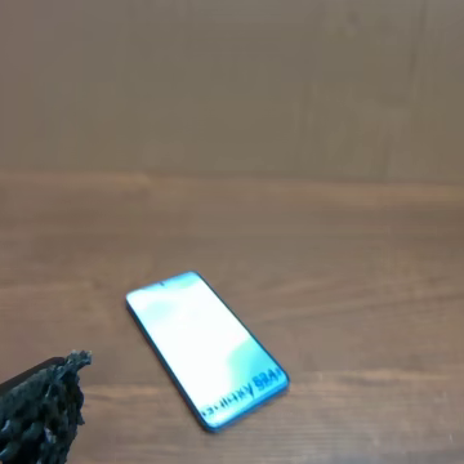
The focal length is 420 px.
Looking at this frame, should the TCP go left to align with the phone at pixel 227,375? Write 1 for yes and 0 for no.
1

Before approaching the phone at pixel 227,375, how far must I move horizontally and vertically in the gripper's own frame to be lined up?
Left: 42 millimetres, then down: 169 millimetres

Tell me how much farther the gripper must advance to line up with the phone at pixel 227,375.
Approx. 170 millimetres

